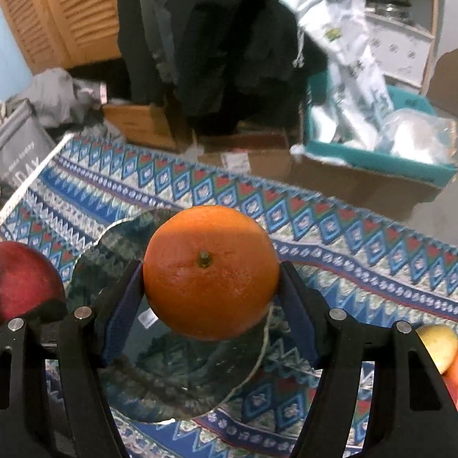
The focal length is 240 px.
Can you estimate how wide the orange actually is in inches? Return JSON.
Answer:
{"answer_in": 2.3}
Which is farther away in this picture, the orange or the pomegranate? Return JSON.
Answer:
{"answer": "pomegranate"}
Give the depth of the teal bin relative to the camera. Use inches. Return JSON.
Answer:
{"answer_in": 14.4}
